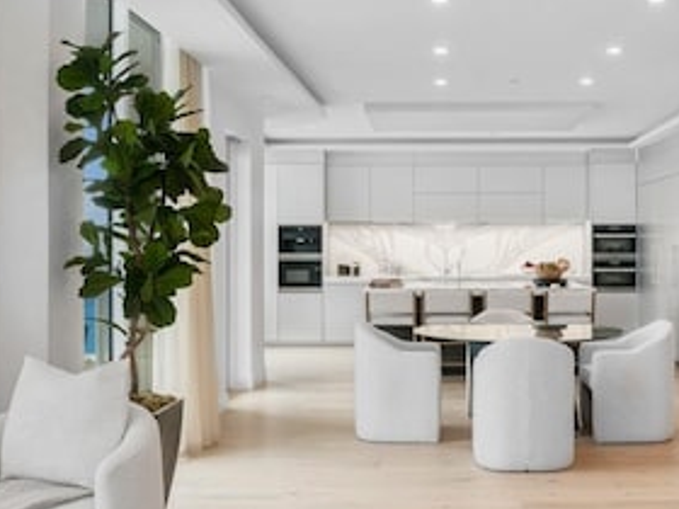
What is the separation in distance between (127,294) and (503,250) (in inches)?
296

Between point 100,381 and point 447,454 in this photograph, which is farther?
point 447,454

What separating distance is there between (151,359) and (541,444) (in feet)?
8.45

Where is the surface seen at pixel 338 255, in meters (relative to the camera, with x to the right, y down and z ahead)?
(0.01, 0.01, 11.24)

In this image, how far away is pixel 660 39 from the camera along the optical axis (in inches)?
220

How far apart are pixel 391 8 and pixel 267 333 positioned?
6656mm

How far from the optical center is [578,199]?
34.8 feet

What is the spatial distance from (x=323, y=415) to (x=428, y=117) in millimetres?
3537

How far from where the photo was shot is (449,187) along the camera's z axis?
10733mm

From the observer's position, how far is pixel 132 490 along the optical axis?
3043 mm

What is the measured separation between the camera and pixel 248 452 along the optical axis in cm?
565

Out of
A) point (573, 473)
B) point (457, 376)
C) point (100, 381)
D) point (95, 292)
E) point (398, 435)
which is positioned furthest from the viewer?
point (457, 376)

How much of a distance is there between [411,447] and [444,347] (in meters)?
3.02

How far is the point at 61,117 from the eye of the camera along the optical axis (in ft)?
14.0

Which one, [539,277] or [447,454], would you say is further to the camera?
[539,277]

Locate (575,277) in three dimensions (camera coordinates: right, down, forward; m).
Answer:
(3.03, 0.30, 10.69)

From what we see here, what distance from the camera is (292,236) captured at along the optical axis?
1097 centimetres

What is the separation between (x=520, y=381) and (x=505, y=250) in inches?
244

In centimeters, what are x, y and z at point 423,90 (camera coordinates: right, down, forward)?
(76, -146, 760)

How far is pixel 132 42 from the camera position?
5392 mm

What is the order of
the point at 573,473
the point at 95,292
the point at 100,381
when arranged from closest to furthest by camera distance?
the point at 100,381, the point at 95,292, the point at 573,473

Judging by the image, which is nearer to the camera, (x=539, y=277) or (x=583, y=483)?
(x=583, y=483)

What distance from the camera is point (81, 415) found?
336 centimetres
